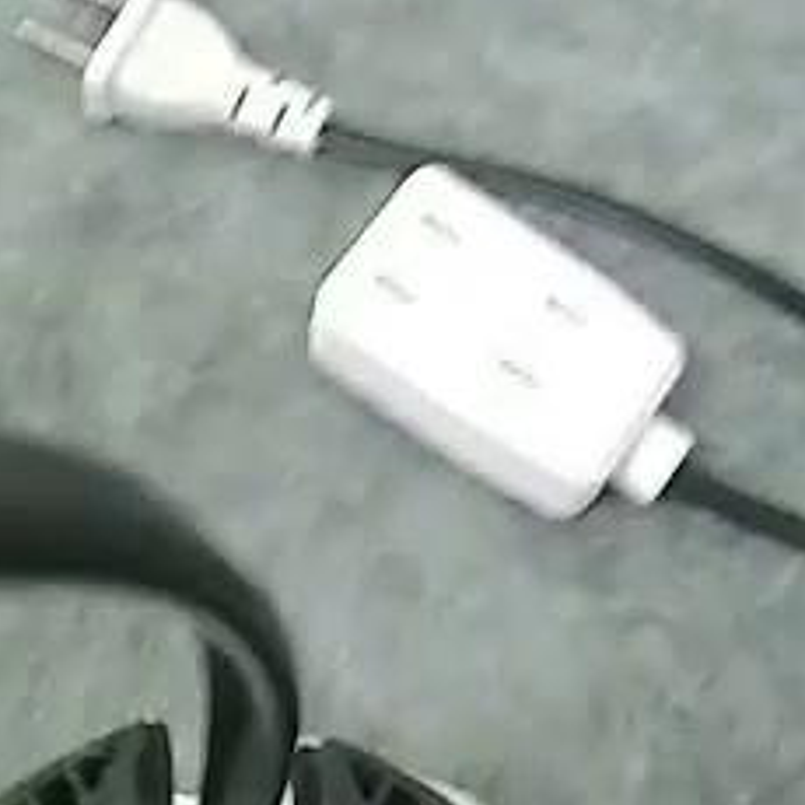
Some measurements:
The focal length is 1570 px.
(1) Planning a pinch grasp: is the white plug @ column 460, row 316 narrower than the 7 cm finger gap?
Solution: Yes
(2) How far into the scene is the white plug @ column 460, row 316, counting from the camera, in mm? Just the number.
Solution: 224
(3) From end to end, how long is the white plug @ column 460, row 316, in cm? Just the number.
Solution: 5.7
